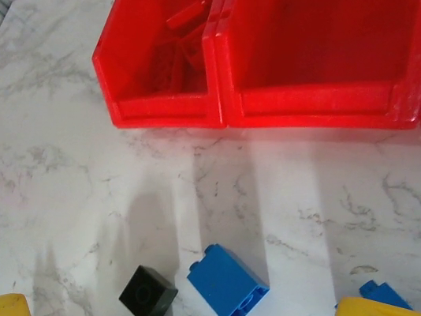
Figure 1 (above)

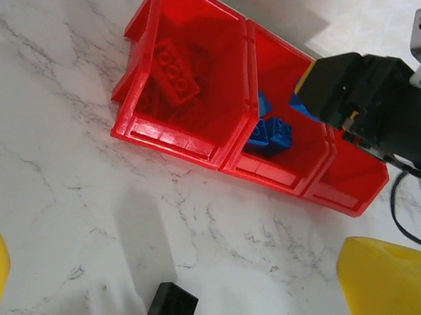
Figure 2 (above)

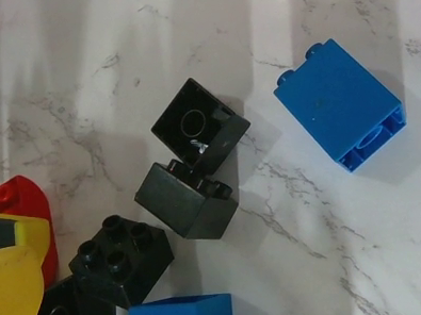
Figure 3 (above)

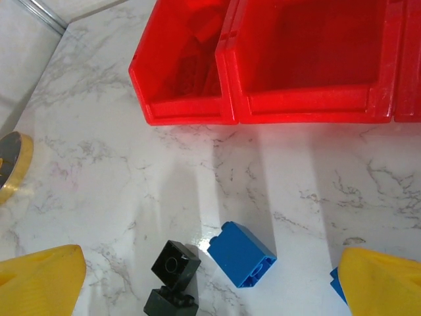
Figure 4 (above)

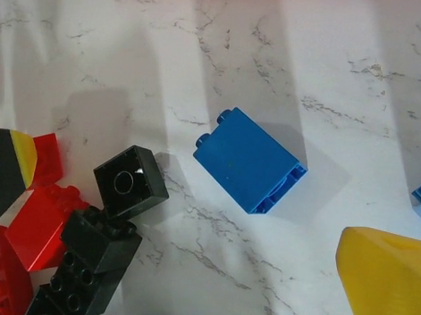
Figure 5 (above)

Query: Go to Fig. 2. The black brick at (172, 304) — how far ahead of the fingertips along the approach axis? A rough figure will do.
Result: In the gripper's forward direction, the gap from the tips to the black brick at (172, 304) measures 11 centimetres.
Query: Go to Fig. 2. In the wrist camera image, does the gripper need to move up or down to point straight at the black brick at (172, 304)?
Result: In the wrist camera frame, the gripper points at the black brick at (172, 304) by going down.
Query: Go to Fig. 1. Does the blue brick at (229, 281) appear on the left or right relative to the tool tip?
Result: With respect to the fingers, the blue brick at (229, 281) is located on the right.
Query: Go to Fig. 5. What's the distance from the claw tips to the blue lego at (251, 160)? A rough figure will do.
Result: The gap from the gripper tips to the blue lego at (251, 160) is around 8 centimetres.
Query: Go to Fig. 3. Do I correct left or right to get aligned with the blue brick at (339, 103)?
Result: With respect to the fingers, the blue brick at (339, 103) is located on the right.
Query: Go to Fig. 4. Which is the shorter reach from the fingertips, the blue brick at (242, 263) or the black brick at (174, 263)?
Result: Considering the blue brick at (242, 263) and the black brick at (174, 263), the one nearest the gripper tips turns out to be the blue brick.
